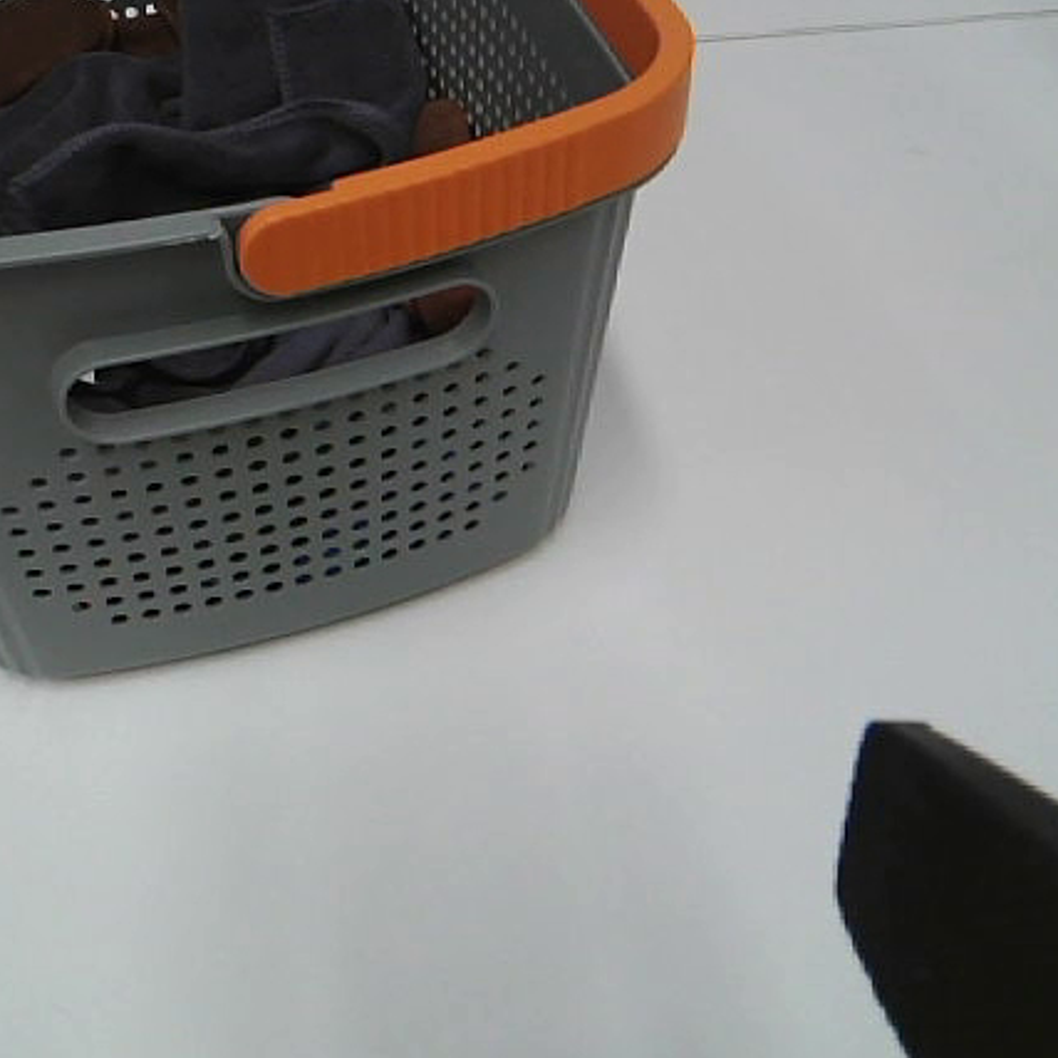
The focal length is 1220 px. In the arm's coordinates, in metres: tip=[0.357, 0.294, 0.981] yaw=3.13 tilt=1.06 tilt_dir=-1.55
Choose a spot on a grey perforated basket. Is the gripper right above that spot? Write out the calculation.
Grey perforated basket: at (298, 536)
Spot straight below the gripper: below the picture
Offset right in the picture ≈ -0.029 m
Offset up in the picture ≈ 0.187 m
Picture right, in the arm's axes = (cos(yaw), sin(yaw)) = (cos(3.13), sin(3.13)) = (-1.000, 0.012)
Picture up, in the arm's axes = (-sin(yaw), cos(yaw)) = (-0.012, -1.000)
Move = offset right × picture right + offset up × picture up = -0.029 × (-1.000, 0.012) + 0.187 × (-0.012, -1.000) = (0.027, -0.187) m
Goal = tip + move = (0.357, 0.294) + (0.027, -0.187) = (0.384, 0.107) m
Length of the move = √(0.027² + (-0.187)²) = 0.189 m
Lined up (within 0.02 m)? 0.189 ≥ 0.02, so no
